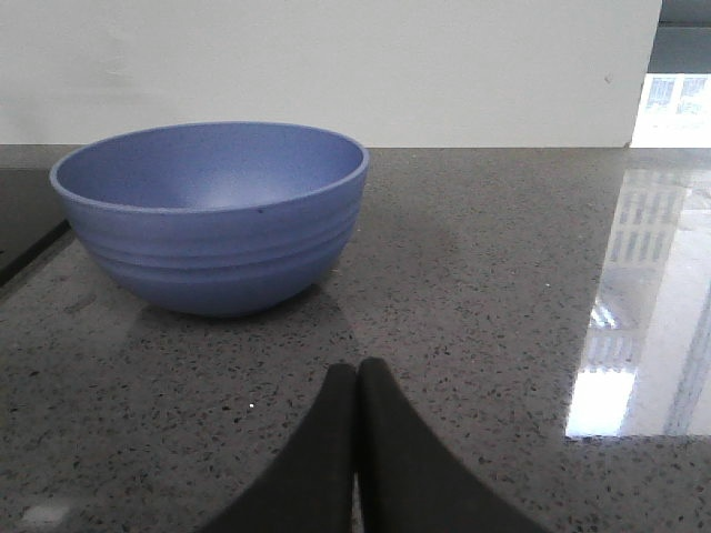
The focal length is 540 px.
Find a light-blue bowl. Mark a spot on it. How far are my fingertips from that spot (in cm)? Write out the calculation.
Where the fingertips would meet: pixel (362, 402), depth ≈ 11.7 cm
Light-blue bowl: pixel (218, 219), depth ≈ 20.1 cm
Ahead = object depth − fingertip depth = 20.1 − 11.7 = 8.4 cm
Right of the fingertips ≈ -5.3 cm
Down from the fingertips ≈ -4.5 cm
Total distance = √(ahead² + right² + down²) = √(8.4² + (-5.3)² + (-4.5)²) = 10.9 cm
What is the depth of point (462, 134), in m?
0.579
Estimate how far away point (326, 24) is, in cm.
52.7
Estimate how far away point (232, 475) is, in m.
0.186
